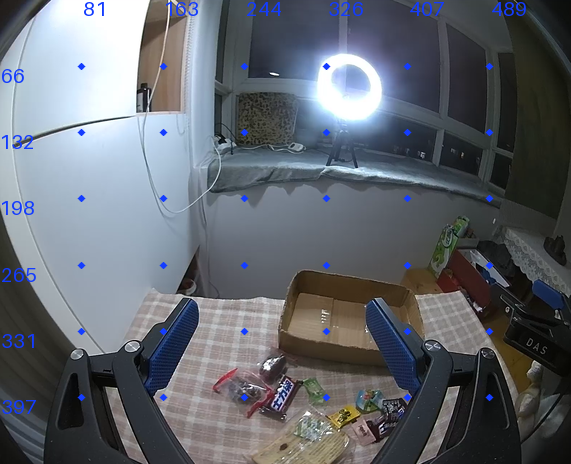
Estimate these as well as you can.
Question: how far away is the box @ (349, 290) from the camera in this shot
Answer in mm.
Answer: 449

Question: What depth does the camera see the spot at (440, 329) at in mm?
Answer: 371

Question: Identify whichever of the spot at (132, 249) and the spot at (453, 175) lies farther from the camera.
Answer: spot at (453, 175)

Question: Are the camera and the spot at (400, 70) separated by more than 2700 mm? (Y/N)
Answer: N

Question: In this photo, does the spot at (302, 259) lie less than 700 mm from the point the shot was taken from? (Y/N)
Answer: N

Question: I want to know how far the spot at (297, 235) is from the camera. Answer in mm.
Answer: 859

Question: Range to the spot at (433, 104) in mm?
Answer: 1238

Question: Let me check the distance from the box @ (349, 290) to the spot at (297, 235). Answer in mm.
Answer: 434

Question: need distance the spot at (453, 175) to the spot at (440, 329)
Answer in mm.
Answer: 1323

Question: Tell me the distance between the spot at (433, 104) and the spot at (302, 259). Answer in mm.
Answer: 1604

